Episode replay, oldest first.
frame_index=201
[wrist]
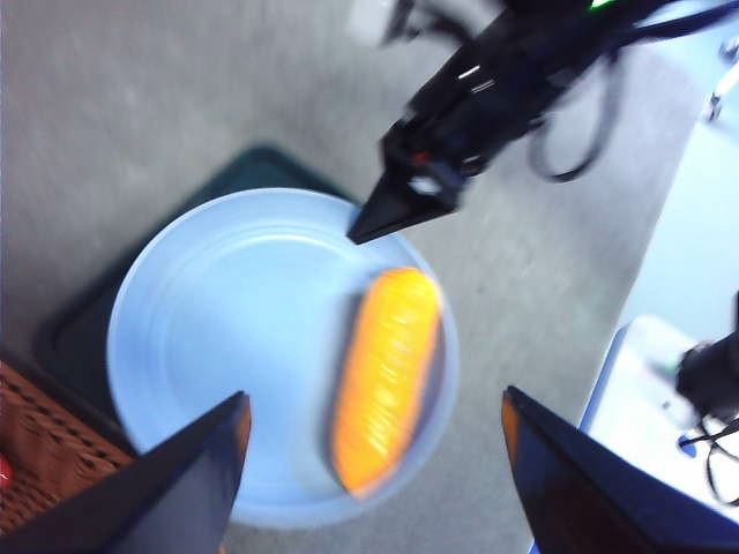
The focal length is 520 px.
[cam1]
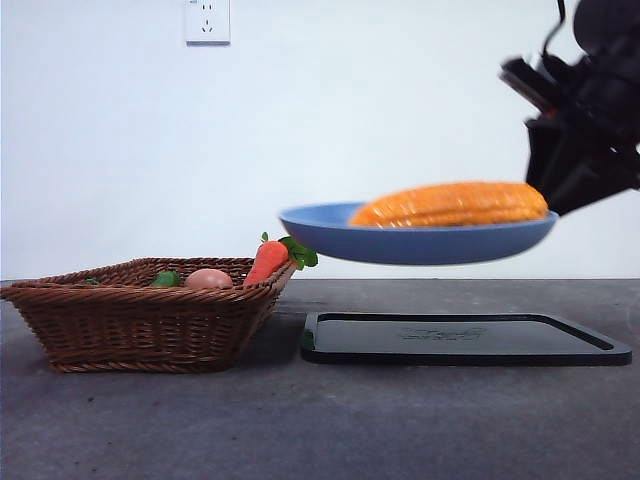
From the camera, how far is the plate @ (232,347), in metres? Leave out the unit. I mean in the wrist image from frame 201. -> 0.35
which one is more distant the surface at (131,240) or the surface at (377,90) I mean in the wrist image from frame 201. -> surface at (377,90)
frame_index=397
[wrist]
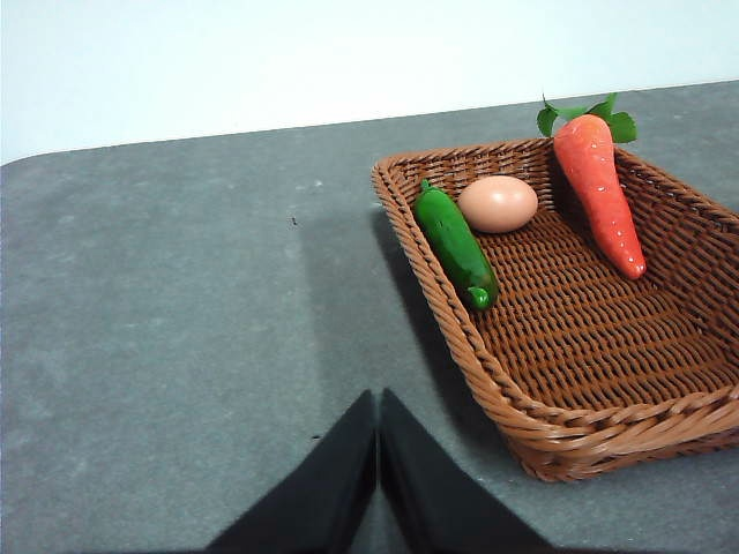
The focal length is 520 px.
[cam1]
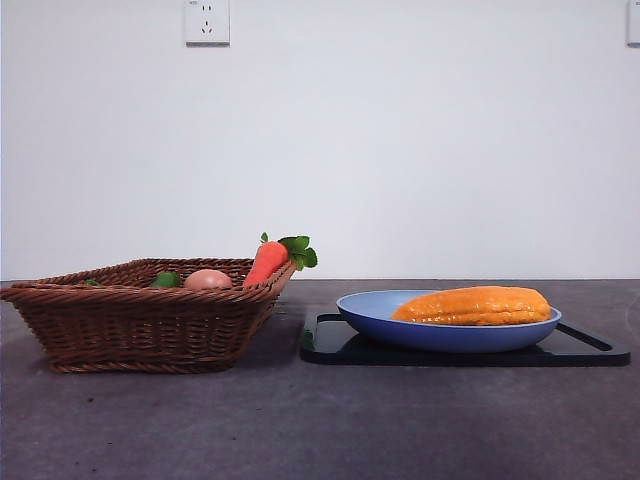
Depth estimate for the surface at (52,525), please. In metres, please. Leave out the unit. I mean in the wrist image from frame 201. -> 0.07
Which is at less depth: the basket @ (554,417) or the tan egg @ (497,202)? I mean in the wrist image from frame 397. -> basket
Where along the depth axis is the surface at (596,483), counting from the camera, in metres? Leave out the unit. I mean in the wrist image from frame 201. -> 0.08
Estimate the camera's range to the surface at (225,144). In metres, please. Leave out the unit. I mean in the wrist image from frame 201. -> 0.51
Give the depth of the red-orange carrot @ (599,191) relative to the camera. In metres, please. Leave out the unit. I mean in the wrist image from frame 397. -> 0.38
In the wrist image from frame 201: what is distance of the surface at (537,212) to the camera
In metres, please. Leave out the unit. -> 0.57
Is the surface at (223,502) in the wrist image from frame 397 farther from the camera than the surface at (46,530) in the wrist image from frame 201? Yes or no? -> yes
